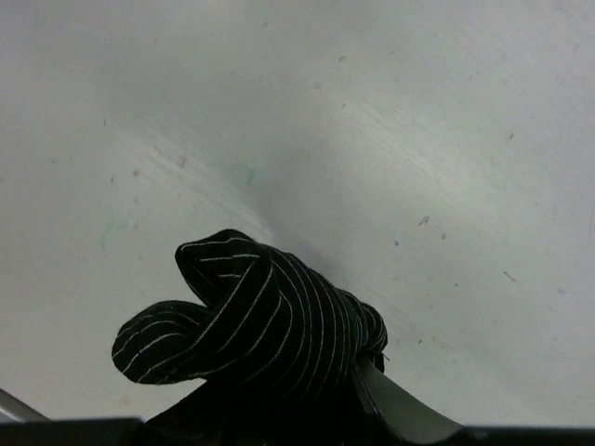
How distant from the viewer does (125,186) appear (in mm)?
207

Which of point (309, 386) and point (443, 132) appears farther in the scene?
point (443, 132)

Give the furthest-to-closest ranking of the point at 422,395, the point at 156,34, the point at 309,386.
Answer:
the point at 422,395 > the point at 156,34 > the point at 309,386

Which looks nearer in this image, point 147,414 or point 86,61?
point 86,61

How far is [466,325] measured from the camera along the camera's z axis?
0.749 feet

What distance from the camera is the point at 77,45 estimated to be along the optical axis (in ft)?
0.608

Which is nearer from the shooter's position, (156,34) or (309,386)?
(309,386)

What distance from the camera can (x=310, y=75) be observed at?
0.187 meters

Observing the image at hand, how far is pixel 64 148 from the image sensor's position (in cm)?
20.1

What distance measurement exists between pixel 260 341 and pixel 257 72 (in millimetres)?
149

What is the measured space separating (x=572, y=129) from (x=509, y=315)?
113 millimetres

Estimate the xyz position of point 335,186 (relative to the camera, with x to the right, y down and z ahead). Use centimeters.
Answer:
(1.7, -2.4, 20.4)

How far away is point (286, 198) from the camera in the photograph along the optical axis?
0.207m

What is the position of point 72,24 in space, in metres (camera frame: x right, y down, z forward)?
(-0.117, -0.103, 0.183)

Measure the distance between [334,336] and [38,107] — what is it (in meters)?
0.204

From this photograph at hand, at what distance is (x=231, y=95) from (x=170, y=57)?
0.036 m

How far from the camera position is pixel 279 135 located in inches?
7.72

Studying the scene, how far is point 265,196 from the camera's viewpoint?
206 mm

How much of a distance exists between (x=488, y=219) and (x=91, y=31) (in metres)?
0.235

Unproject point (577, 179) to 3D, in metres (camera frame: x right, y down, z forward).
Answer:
(0.151, -0.027, 0.200)

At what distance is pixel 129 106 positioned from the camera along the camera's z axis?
0.635 feet

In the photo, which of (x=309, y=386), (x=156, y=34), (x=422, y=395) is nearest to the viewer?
(x=309, y=386)

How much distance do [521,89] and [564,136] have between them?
3.6 cm
